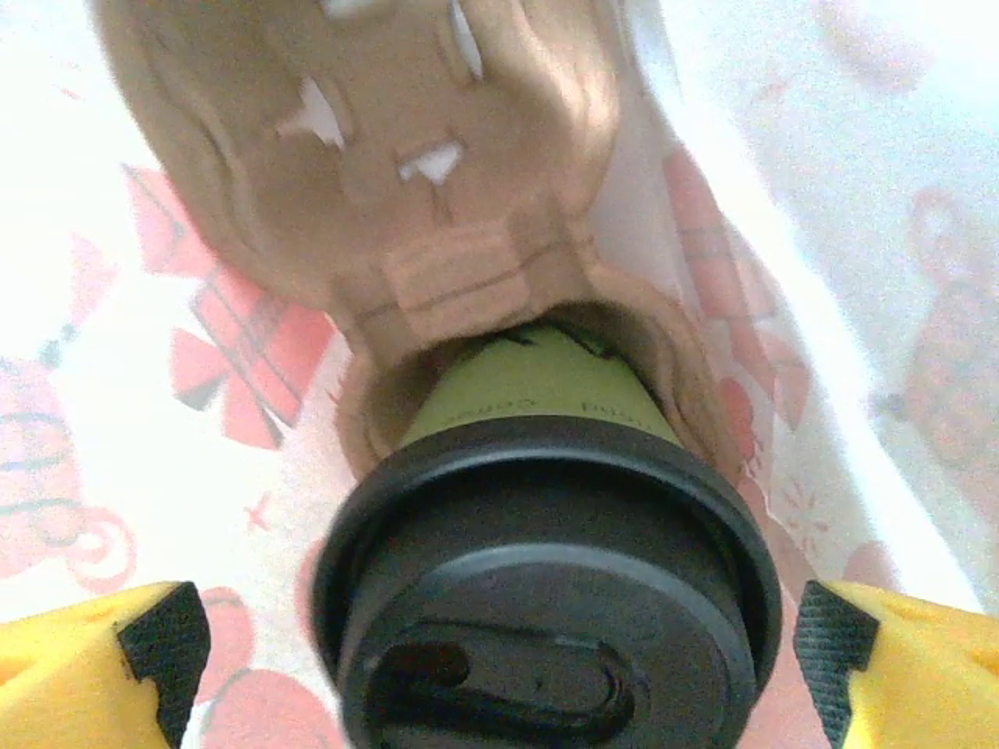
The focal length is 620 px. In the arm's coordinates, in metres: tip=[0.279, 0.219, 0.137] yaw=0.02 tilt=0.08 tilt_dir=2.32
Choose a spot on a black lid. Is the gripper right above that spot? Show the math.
Black lid: pixel (539, 581)
Where the gripper would land: (504, 608)
Offset right in the picture ~ 0.005 m
Offset up in the picture ~ 0.005 m
Picture right, in the arm's axes = (cos(yaw), sin(yaw)) = (cos(0.02), sin(0.02)) = (1.000, 0.020)
Picture up, in the arm's axes = (-sin(yaw), cos(yaw)) = (-0.020, 1.000)
Move = offset right * picture right + offset up * picture up = 0.005 * (1.000, 0.020) + 0.005 * (-0.020, 1.000) = (0.005, 0.005) m
New position = tip + move = (0.279, 0.219) + (0.005, 0.005) = (0.284, 0.224) m
Length of the move = sqrt(0.005**2 + 0.005**2) = 0.007 m
Lined up (within 0.02 m)? 0.007 < 0.02, so yes
